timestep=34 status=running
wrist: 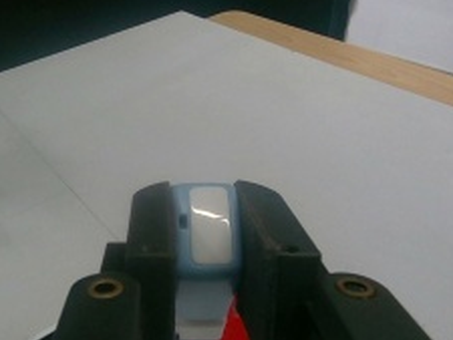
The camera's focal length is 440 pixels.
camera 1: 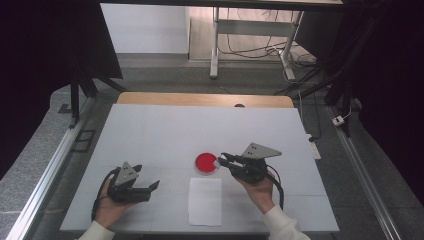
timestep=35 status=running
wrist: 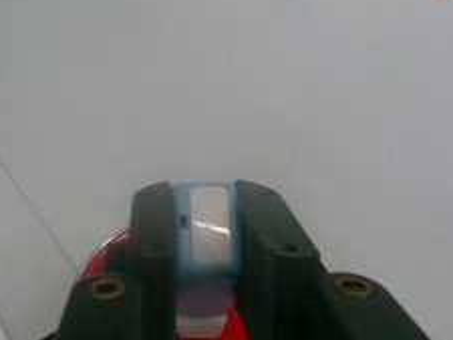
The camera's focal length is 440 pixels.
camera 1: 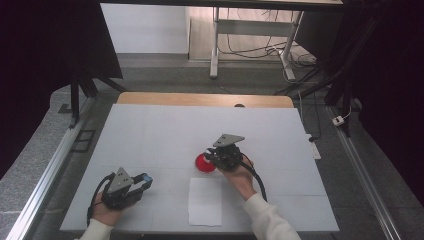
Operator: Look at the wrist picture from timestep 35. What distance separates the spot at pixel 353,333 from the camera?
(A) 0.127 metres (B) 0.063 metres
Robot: B
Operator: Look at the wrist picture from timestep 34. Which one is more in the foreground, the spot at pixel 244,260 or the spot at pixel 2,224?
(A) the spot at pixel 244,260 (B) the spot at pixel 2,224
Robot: A
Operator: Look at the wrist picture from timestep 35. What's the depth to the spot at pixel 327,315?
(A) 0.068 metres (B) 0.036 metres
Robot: A
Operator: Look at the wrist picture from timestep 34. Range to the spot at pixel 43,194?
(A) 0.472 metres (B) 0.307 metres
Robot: B
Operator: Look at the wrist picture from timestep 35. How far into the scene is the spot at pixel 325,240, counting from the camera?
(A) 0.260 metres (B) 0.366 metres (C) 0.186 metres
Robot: C
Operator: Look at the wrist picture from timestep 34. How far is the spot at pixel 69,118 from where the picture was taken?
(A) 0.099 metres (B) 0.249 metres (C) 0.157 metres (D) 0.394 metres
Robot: D
